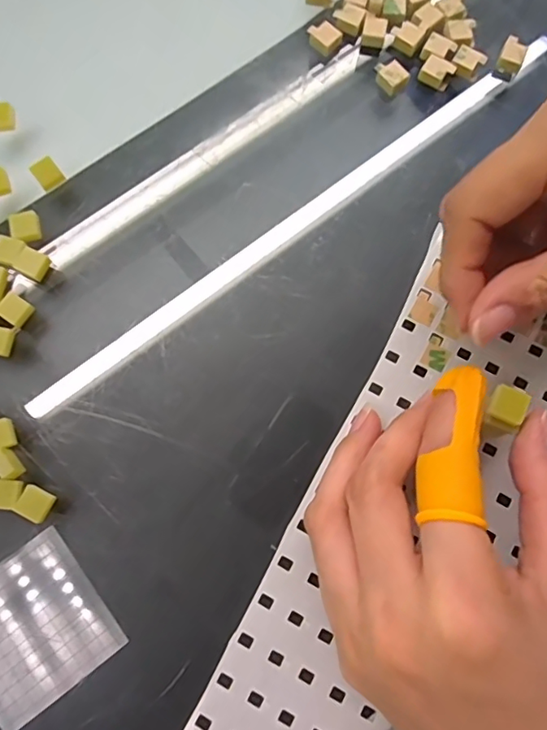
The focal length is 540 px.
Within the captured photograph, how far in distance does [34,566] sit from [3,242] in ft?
8.03

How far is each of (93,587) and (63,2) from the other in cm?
215.8

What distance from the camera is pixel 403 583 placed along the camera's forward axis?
151 mm

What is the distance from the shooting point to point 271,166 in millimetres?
968

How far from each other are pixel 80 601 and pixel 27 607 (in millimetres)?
224

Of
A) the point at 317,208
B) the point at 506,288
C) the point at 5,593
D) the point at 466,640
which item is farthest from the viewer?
the point at 5,593

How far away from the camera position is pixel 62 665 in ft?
7.36

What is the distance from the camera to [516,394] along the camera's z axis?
176 mm

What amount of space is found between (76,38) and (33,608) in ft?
7.11

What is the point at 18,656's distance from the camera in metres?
2.25

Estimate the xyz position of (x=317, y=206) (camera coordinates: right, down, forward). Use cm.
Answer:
(6.5, -23.6, 80.1)

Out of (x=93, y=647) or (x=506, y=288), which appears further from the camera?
(x=93, y=647)

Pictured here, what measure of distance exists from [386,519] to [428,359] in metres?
0.07

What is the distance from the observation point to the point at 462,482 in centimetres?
15.2

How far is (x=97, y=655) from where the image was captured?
232.7 centimetres

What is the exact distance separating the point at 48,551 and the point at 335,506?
97.37 inches

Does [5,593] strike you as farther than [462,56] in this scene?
Yes

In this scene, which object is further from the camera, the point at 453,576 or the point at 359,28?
the point at 359,28

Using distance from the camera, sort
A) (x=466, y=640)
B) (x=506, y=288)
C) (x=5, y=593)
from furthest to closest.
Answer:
(x=5, y=593), (x=506, y=288), (x=466, y=640)

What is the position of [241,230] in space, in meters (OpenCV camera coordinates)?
(-0.060, -0.256, 1.023)

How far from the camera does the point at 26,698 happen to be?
228.0 centimetres

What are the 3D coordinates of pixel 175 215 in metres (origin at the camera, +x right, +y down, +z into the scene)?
(-0.180, -0.273, 0.984)

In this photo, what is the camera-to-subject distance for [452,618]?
5.30 inches
